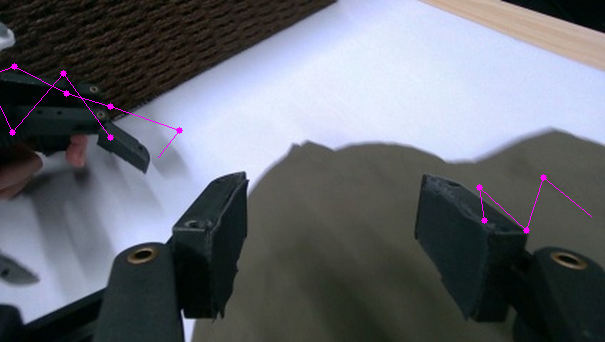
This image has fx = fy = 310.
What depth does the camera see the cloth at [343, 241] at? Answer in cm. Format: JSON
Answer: {"value_cm": 21.0}
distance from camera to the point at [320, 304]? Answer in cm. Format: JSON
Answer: {"value_cm": 18.9}
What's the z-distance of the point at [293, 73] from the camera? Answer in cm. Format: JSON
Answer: {"value_cm": 32.3}
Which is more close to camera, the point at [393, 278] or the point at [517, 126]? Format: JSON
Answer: {"value": "point at [393, 278]"}
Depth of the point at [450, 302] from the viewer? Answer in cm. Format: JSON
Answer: {"value_cm": 17.9}
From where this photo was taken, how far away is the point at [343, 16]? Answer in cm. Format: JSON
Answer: {"value_cm": 37.5}
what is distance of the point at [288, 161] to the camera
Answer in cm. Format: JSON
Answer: {"value_cm": 25.6}
